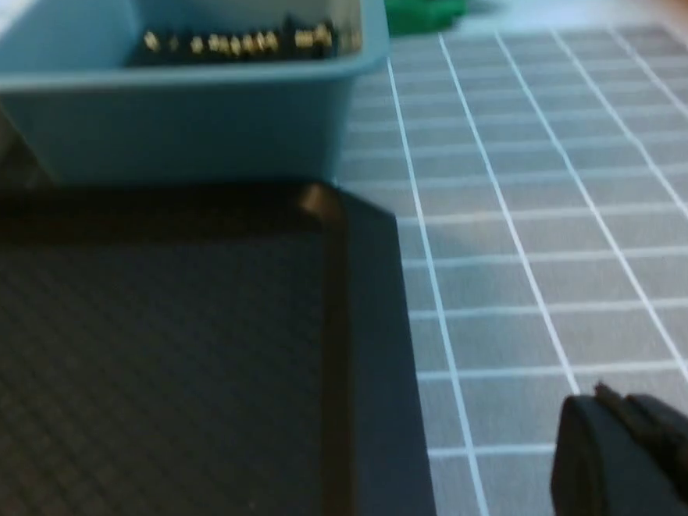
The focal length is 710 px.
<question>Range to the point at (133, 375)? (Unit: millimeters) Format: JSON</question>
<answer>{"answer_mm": 312}</answer>
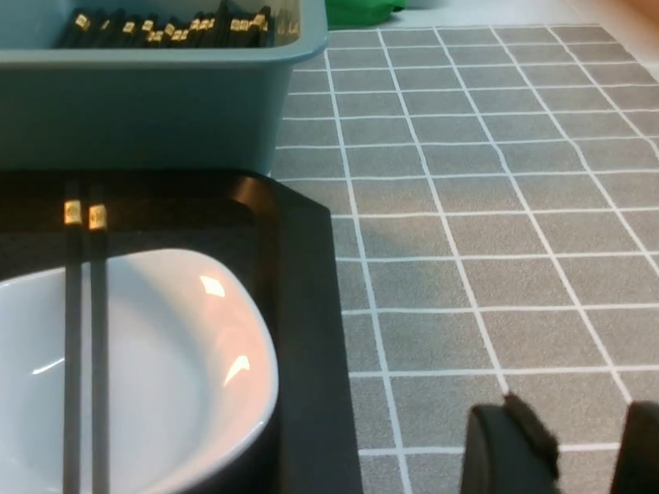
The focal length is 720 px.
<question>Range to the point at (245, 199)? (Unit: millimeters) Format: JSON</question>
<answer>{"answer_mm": 404}</answer>
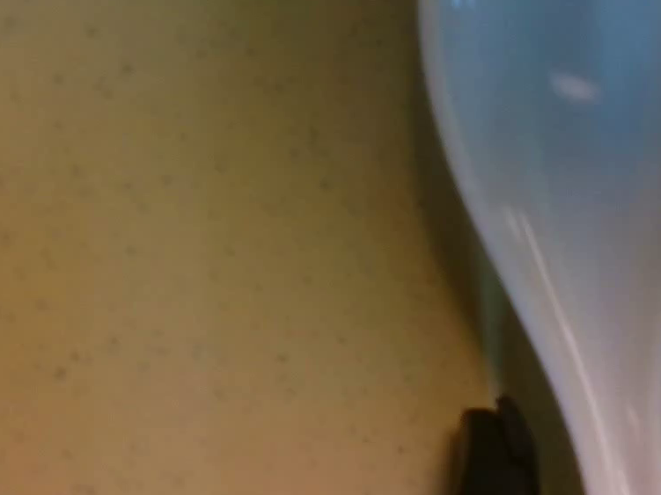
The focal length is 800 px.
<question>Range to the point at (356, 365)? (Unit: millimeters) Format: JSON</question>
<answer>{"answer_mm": 116}</answer>
